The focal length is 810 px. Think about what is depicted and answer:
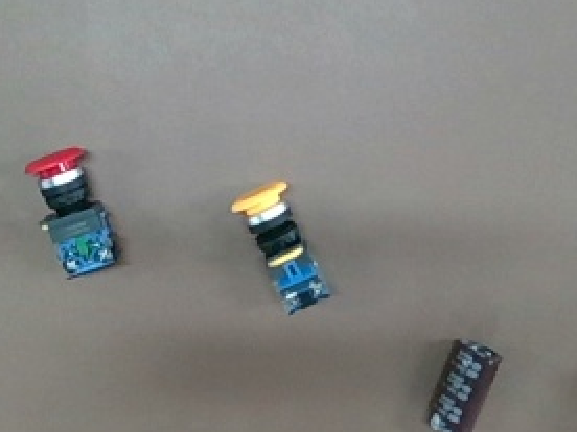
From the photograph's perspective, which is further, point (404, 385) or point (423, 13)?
point (404, 385)

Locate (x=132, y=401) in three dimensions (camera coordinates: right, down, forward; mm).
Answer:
(-107, 128, 552)

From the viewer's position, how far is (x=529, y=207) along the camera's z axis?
0.54 meters

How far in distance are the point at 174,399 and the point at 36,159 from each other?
0.612 ft

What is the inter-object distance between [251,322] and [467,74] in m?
0.21

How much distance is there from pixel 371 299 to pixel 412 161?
0.10m

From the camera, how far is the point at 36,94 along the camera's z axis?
0.52 m

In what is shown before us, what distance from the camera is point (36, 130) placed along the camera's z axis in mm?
521

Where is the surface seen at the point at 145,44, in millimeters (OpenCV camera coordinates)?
(-91, -109, 514)

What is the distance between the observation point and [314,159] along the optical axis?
1.734 ft

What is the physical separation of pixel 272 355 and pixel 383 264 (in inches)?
3.84

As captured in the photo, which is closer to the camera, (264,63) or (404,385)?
(264,63)

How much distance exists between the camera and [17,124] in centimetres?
51.9

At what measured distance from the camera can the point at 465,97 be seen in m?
0.53

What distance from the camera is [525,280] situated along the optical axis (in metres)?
0.55

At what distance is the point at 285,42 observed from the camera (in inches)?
20.32

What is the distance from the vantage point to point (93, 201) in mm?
526

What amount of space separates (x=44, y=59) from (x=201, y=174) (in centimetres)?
12.4

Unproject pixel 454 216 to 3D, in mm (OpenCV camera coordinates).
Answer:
(109, 0, 537)

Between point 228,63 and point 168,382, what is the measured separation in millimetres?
219
